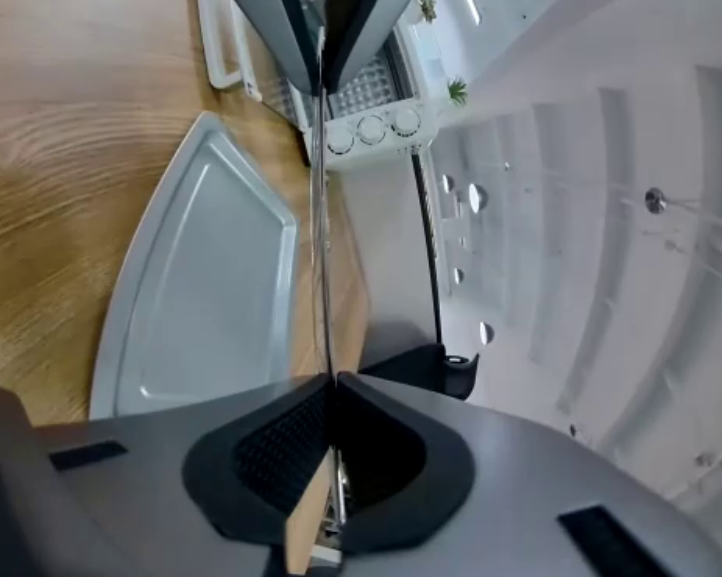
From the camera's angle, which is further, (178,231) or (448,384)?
(448,384)

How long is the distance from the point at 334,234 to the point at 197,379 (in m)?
0.47

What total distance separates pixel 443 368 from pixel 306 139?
892 mm

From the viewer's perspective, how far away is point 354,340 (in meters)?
0.64

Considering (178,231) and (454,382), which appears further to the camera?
(454,382)

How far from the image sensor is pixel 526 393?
4270mm

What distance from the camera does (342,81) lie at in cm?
10.9

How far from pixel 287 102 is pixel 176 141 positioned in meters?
0.32

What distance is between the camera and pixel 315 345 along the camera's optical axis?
0.40m

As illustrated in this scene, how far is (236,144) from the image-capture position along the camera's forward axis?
0.21m

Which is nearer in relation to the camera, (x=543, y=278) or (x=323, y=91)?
(x=323, y=91)

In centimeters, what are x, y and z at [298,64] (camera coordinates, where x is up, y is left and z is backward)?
(12.1, 3.2, -9.2)

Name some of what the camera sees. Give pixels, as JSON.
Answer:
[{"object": "rack", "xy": [323, 258]}]

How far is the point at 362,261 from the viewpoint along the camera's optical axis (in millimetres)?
822

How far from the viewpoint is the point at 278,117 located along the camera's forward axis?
336 mm

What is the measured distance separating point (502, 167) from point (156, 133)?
5.39 m

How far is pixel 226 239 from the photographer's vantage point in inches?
8.57

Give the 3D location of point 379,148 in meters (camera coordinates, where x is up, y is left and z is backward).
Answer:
(0.251, -0.038, -0.382)
